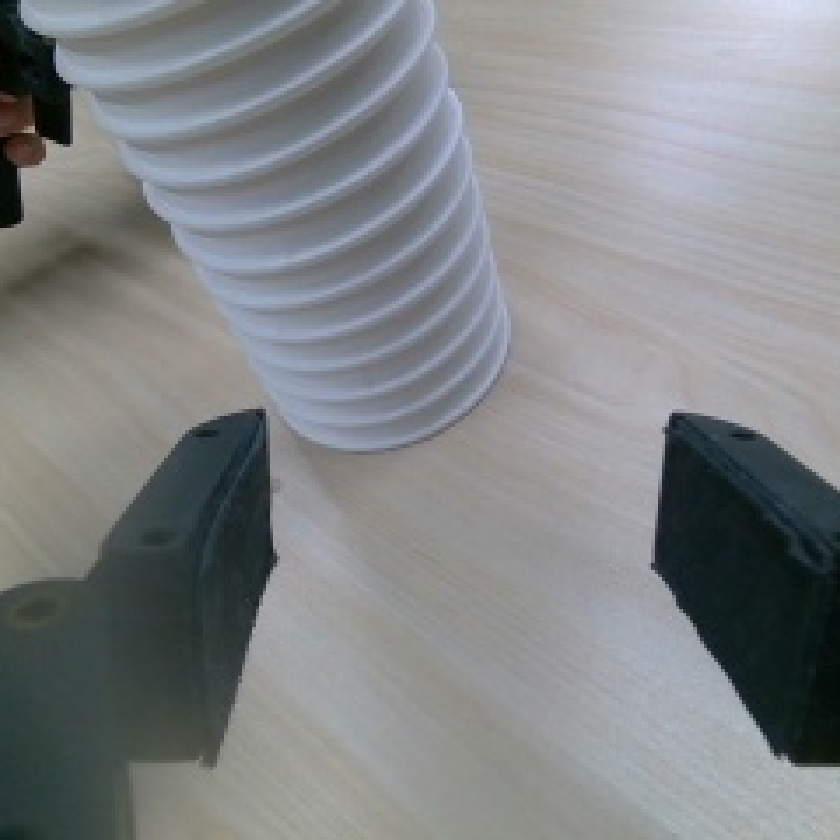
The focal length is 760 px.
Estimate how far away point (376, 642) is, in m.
0.201
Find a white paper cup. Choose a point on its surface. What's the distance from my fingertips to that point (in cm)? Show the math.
Where the fingertips would meet: at (457, 478), depth ≈ 11.2 cm
White paper cup: at (278, 106), depth ≈ 15.7 cm
Forward = object depth − fingertip depth = 15.7 − 11.2 = 4.5 cm
Right of the fingertips ≈ -3.3 cm
Down from the fingertips ≈ -7.4 cm
Straight-line distance = √(forward² + right² + down²) = √(4.5² + (-3.3)² + (-7.4)²) = 9.3 cm
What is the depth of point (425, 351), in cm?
21.7
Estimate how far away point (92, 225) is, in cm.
38.9
